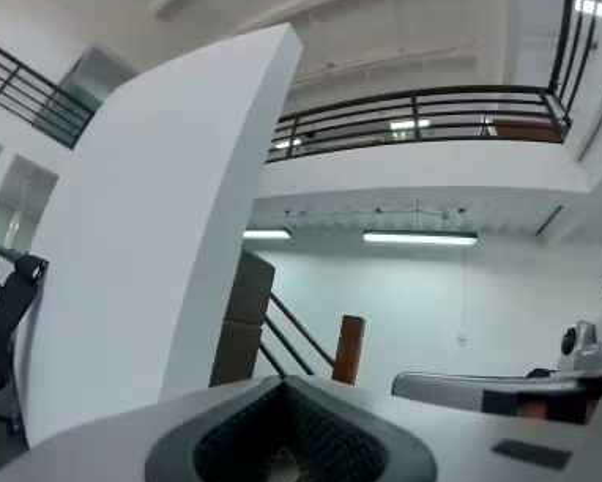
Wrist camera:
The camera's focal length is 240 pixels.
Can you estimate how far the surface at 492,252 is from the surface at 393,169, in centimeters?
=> 173.1 centimeters
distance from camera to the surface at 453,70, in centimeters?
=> 402.6 centimeters
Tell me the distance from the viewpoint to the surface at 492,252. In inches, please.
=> 97.8 inches
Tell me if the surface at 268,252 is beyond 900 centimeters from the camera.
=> No
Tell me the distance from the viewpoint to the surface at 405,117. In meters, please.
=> 2.304 meters
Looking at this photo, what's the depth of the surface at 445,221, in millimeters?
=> 2604 millimeters
